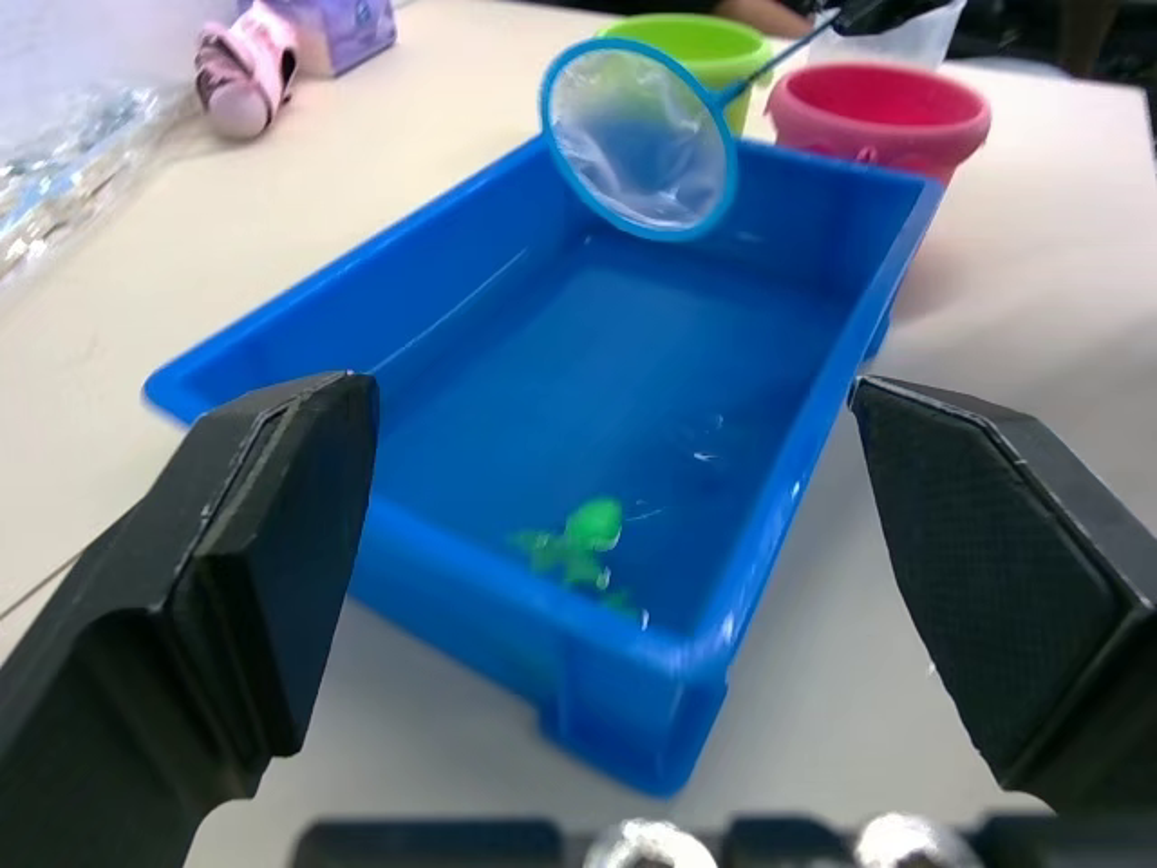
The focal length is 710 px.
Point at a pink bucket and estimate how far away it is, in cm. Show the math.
Location: (930, 109)
Endpoints: (774, 89), (985, 138)
Size in pixels = √((985 − 774)² + (138 − 89)²) = 217 px
Real size ≈ 11.5 cm
Distance from the camera = focal length × real size / size in pixels = 710 × 11.5 / 217 = 37.6 cm
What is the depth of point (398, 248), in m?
0.292
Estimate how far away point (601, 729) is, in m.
0.194
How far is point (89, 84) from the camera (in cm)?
48.7
